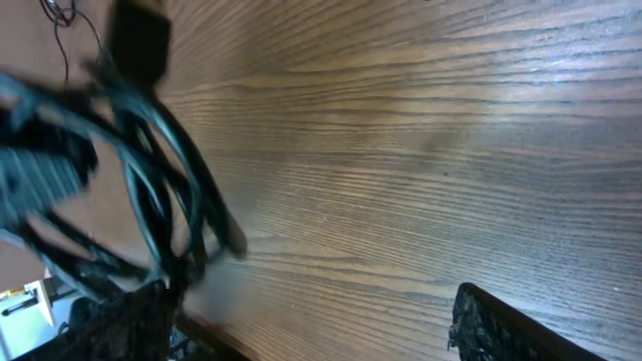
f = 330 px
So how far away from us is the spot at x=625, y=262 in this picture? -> Somewhere near 16.3 centimetres.
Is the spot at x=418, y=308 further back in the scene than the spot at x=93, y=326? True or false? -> True.
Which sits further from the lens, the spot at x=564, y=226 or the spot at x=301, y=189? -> The farther one is the spot at x=301, y=189.
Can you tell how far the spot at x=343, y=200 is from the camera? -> Close to 27.4 centimetres.
